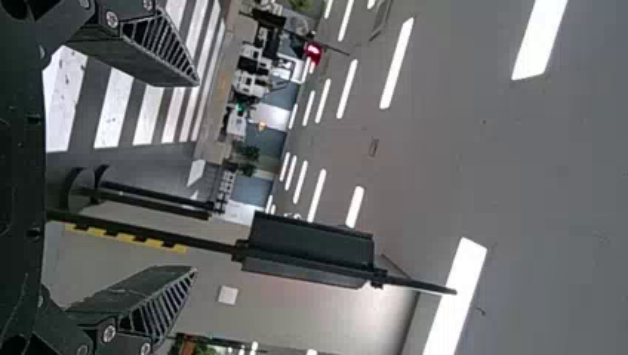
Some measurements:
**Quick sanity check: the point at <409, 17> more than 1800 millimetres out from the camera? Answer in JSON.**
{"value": true}

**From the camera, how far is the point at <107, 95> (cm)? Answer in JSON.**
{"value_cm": 213.6}

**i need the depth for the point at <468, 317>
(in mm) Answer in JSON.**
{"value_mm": 2112}

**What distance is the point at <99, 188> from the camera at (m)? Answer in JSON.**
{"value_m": 2.338}

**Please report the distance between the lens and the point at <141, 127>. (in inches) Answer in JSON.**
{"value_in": 114.3}

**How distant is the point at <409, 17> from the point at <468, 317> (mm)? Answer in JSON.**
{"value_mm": 3864}

